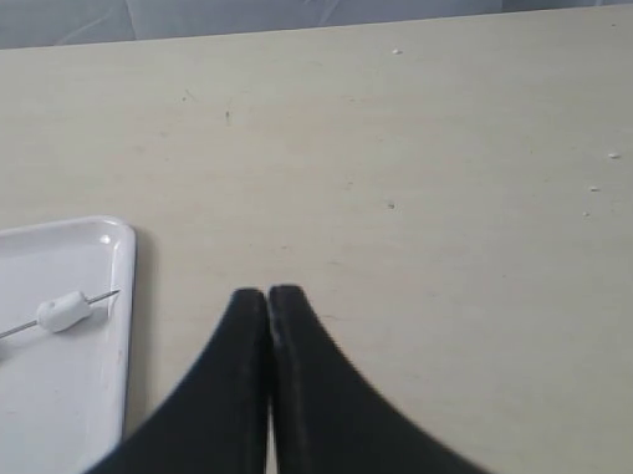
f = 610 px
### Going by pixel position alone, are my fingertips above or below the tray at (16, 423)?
above

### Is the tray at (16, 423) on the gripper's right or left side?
left

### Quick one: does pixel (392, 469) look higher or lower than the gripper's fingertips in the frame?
lower

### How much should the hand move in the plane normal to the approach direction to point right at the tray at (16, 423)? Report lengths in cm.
left by 12.2; down by 15.3

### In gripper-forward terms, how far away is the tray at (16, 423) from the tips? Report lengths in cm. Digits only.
14.5

